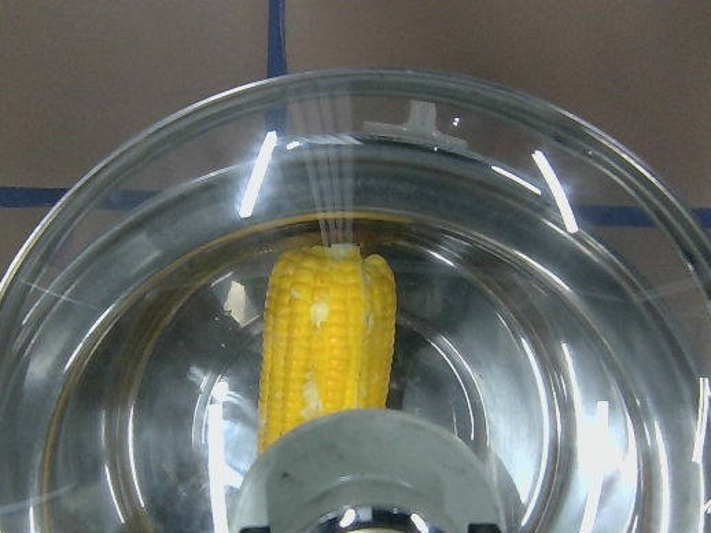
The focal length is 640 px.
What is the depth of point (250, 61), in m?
0.309
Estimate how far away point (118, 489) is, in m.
0.263
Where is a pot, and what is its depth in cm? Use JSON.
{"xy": [575, 323], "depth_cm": 21.1}
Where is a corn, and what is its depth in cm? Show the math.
Location: (328, 315)
Edge pixels: (264, 344), (391, 353)
Size in the image = √((391 - 264)² + (353 - 344)²) = 127 px
Actual size ≈ 4.9 cm
Distance from the camera = focal length · actual size / size in the image = 640 · 4.9 / 127 = 24.7 cm
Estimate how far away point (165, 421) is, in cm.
28.6
